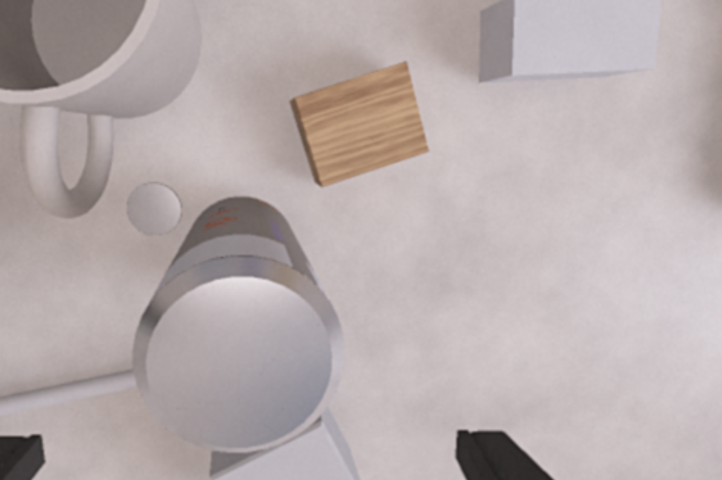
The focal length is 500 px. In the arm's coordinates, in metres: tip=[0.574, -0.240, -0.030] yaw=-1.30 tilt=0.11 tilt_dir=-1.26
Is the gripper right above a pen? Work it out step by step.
Pen: at (55, 395)
Spot straight below the gripper: (249, 385)
Gap right in the image ≈ -0.096 m
Gap up in the image ≈ -0.064 m
Image right, in the arm's axes = (cos(yaw), sin(yaw)) = (cos(-1.30), sin(-1.30)) = (0.267, -0.964)
Image up, in the arm's axes = (-sin(yaw), cos(yaw)) = (0.964, 0.267)
Move = gap right × image right + gap up × image up = -0.096 × (0.267, -0.964) + (-0.064) × (0.964, 0.267) = (-0.087, 0.075) m
Goal = tip + move = (0.574, -0.240) + (-0.087, 0.075) = (0.487, -0.165) m
Length of the move = √((-0.087)² + 0.075²) = 0.115 m
Lined up (within 0.02 m)? 0.115 ≥ 0.02, so no
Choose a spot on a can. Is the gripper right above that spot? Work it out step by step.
Can: at (239, 334)
Spot straight below the gripper: (249, 385)
Gap right in the image ≈ -0.002 m
Gap up in the image ≈ 0.014 m
Image right, in the arm's axes = (cos(yaw), sin(yaw)) = (cos(-1.30), sin(-1.30)) = (0.267, -0.964)
Image up, in the arm's axes = (-sin(yaw), cos(yaw)) = (0.964, 0.267)
Move = gap right × image right + gap up × image up = -0.002 × (0.267, -0.964) + 0.014 × (0.964, 0.267) = (0.013, 0.006) m
Goal = tip + move = (0.574, -0.240) + (0.013, 0.006) = (0.587, -0.234) m
Length of the move = √(0.013² + 0.006²) = 0.014 m
Lined up (within 0.02 m)? 0.014 < 0.02, so yes
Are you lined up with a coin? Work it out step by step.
Coin: at (153, 208)
Spot straight below the gripper: (249, 385)
Gap right in the image ≈ -0.043 m
Gap up in the image ≈ 0.027 m
Image right, in the arm's axes = (cos(yaw), sin(yaw)) = (cos(-1.30), sin(-1.30)) = (0.267, -0.964)
Image up, in the arm's axes = (-sin(yaw), cos(yaw)) = (0.964, 0.267)
Move = gap right × image right + gap up × image up = -0.043 × (0.267, -0.964) + 0.027 × (0.964, 0.267) = (0.015, 0.049) m
Goal = tip + move = (0.574, -0.240) + (0.015, 0.049) = (0.589, -0.191) m
Length of the move = √(0.015² + 0.049²) = 0.051 m
Lined up (within 0.02 m)? 0.051 ≥ 0.02, so no
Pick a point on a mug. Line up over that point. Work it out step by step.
Mug: at (26, 3)
Spot straight below the gripper: (249, 385)
Gap right in the image ≈ -0.088 m
Gap up in the image ≈ 0.115 m
Image right, in the arm's axes = (cos(yaw), sin(yaw)) = (cos(-1.30), sin(-1.30)) = (0.267, -0.964)
Image up, in the arm's axes = (-sin(yaw), cos(yaw)) = (0.964, 0.267)
Move = gap right × image right + gap up × image up = -0.088 × (0.267, -0.964) + 0.115 × (0.964, 0.267) = (0.087, 0.116) m
Goal = tip + move = (0.574, -0.240) + (0.087, 0.116) = (0.661, -0.124) m
Length of the move = √(0.087² + 0.116²) = 0.145 m
Already lined up (within 0.02 m)? 0.145 ≥ 0.02, so no
